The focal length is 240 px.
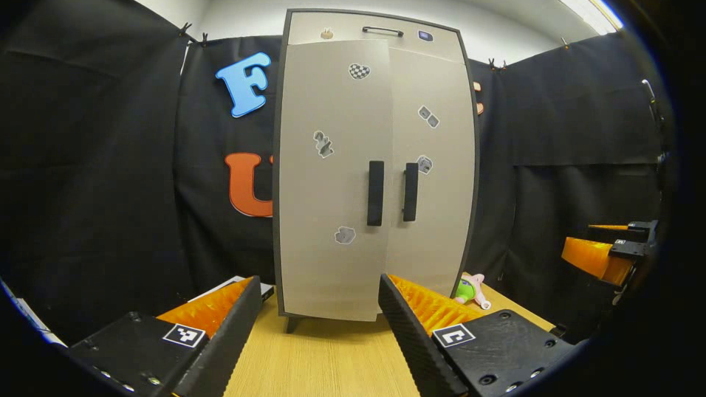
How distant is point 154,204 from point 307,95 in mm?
753

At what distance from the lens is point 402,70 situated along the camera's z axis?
456mm

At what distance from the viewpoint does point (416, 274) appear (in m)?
0.575

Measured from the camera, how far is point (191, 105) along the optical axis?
29.88 inches

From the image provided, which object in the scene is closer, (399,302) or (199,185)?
(399,302)

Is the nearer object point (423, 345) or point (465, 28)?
point (423, 345)

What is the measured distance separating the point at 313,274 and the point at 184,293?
0.786m

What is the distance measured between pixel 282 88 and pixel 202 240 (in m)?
0.828

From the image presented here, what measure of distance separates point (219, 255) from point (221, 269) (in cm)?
8.3

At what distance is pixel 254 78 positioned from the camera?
0.847 meters

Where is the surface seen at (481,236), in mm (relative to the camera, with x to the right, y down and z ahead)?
(706, 248, 1152)

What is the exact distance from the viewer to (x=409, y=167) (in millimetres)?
491

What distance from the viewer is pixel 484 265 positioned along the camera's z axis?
1196mm

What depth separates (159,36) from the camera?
1.534ft

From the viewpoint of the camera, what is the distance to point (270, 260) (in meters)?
0.955

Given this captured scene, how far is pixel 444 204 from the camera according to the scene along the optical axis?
0.540 m

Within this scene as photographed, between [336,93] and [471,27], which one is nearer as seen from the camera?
[336,93]

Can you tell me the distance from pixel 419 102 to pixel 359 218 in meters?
0.322

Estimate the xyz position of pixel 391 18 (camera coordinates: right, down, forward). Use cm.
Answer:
(12.8, -55.1, 46.1)

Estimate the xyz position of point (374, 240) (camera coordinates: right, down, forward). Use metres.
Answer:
(0.045, 0.098, 0.481)

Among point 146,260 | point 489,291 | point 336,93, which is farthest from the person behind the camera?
point 489,291

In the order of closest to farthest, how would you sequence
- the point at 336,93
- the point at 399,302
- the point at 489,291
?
1. the point at 399,302
2. the point at 336,93
3. the point at 489,291

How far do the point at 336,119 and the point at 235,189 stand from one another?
64.4 cm
